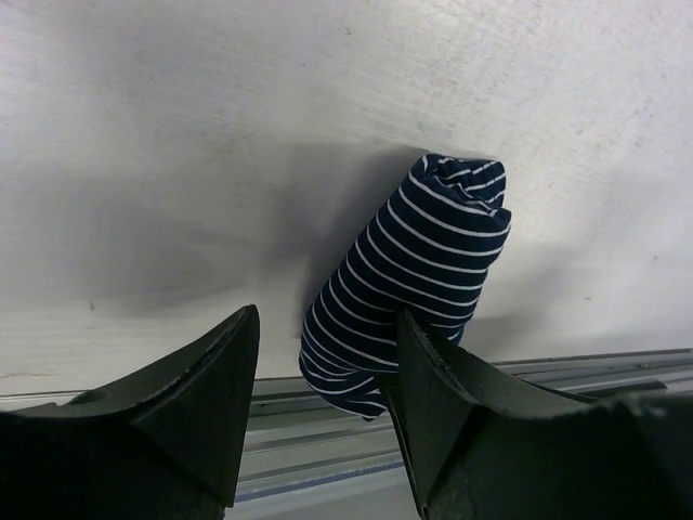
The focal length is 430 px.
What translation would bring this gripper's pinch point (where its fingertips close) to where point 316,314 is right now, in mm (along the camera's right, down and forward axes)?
(-6, 3, 24)

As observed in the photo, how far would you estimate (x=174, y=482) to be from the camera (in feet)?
0.248

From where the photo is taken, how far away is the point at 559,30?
155 millimetres

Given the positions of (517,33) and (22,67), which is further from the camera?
(517,33)

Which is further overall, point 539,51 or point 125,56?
point 539,51

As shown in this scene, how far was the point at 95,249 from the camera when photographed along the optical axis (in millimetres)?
134

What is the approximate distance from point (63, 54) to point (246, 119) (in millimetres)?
48

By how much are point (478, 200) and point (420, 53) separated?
0.053 m

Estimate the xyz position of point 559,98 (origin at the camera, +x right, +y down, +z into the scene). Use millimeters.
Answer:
(89, -69, 175)

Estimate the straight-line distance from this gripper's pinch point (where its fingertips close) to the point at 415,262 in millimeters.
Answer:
35

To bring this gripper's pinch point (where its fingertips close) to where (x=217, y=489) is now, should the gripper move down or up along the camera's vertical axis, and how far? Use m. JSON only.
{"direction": "down", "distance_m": 0.036}

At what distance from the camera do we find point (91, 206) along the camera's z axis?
12.6cm

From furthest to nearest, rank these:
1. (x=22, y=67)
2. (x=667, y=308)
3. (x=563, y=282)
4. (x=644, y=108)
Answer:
(x=667, y=308)
(x=563, y=282)
(x=644, y=108)
(x=22, y=67)

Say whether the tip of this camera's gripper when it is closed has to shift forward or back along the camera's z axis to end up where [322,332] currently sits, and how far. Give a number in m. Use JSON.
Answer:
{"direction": "forward", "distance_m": 0.021}

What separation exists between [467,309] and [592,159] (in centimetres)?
11.1

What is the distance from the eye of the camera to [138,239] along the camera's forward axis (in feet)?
0.452

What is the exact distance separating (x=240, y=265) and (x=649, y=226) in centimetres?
25.3

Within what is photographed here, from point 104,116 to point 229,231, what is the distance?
0.169 ft

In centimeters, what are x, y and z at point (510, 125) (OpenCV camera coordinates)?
(6.8, -5.7, 17.2)

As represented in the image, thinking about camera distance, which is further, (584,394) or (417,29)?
(584,394)

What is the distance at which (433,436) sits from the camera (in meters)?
0.090

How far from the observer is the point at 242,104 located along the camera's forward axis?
127 millimetres

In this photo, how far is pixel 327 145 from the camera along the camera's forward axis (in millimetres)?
146

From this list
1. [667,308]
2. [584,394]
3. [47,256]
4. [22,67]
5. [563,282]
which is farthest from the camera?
[584,394]

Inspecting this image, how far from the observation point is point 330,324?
0.167 metres

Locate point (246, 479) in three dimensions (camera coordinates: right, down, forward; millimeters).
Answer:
(-58, 126, 249)

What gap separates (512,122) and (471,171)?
30 millimetres
